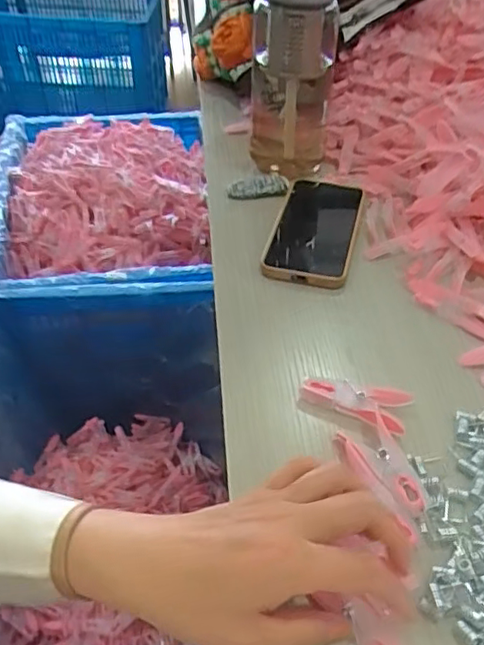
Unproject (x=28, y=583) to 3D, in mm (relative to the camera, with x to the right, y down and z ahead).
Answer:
(-108, 132, 297)

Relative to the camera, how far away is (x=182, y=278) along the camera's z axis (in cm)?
107.2

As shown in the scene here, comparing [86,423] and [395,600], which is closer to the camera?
[395,600]

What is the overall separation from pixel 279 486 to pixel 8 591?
6.06 inches

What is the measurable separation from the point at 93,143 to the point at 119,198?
0.231 metres

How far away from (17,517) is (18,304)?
795 millimetres

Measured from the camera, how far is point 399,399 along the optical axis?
0.423 m

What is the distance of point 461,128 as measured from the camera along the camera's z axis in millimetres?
632

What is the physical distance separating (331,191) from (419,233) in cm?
14.1

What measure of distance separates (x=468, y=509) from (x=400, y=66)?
0.552 meters

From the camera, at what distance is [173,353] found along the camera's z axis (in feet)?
3.598

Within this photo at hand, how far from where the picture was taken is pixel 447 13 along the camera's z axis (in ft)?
2.469

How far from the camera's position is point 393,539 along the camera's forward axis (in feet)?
0.953

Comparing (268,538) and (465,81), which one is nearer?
(268,538)

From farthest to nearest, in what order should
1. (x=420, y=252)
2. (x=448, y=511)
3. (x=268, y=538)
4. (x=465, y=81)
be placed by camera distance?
(x=465, y=81)
(x=420, y=252)
(x=448, y=511)
(x=268, y=538)

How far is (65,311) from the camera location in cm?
106.4

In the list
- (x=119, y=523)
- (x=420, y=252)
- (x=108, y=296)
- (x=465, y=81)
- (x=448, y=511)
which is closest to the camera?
(x=119, y=523)

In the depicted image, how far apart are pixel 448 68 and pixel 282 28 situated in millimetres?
224

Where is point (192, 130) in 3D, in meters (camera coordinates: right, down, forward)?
(-0.114, -0.451, 1.549)

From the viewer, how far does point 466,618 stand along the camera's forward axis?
0.297 meters

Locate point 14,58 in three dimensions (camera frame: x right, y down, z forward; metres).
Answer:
(-0.770, -0.878, 2.268)

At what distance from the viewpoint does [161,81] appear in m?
2.500

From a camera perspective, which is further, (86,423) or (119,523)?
(86,423)
